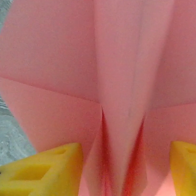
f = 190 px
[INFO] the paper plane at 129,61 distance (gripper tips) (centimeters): 4.5
